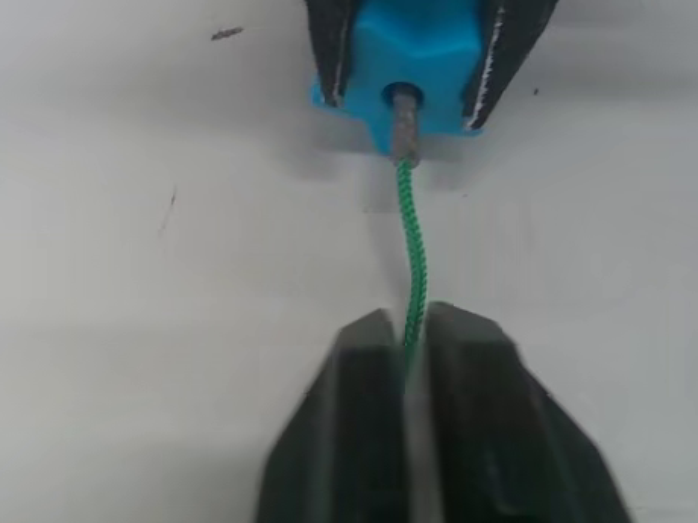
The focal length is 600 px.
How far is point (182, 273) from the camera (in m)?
0.104
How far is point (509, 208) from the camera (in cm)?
11.0
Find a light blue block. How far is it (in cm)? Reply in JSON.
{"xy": [419, 18], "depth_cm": 9.5}
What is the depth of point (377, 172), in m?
0.115
